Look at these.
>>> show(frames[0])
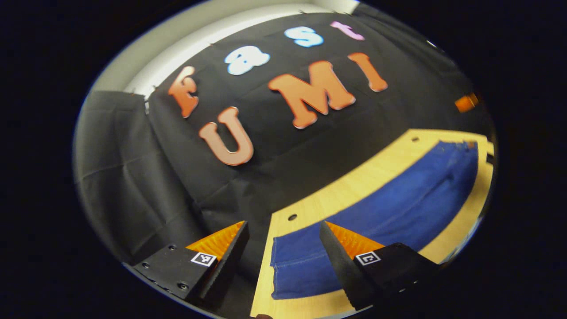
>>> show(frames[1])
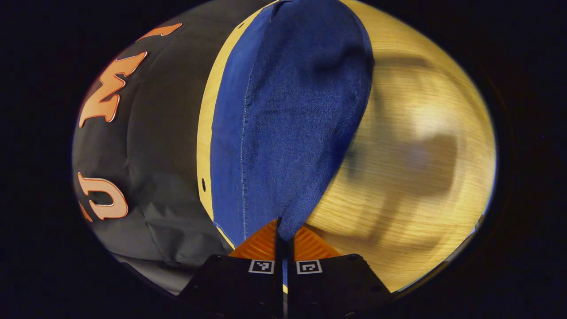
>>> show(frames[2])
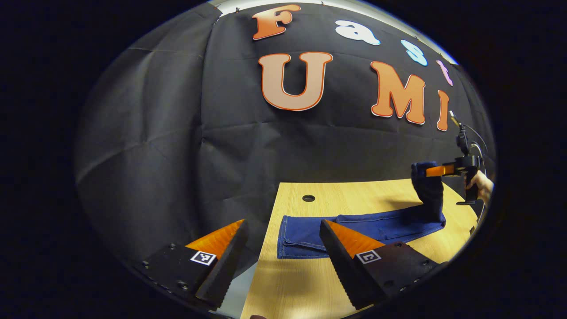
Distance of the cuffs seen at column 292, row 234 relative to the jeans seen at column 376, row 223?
~32.2 centimetres
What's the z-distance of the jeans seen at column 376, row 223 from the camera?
~39.9 centimetres
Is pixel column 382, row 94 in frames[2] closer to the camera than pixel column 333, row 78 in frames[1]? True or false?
false
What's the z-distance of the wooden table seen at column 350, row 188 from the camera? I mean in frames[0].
~63.8 centimetres
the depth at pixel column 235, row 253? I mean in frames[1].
~7.4 centimetres
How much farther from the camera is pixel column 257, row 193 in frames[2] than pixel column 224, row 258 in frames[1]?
65.3 centimetres
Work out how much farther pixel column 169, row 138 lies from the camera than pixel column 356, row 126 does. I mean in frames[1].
~30.4 centimetres
